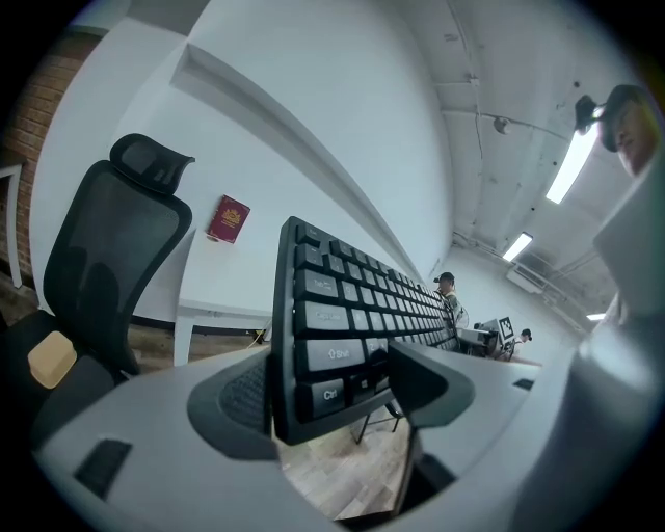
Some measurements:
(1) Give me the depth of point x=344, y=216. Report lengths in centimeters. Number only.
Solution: 121.5
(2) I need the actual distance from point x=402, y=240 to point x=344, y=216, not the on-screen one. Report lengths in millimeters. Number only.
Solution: 824
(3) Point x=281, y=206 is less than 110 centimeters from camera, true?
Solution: yes
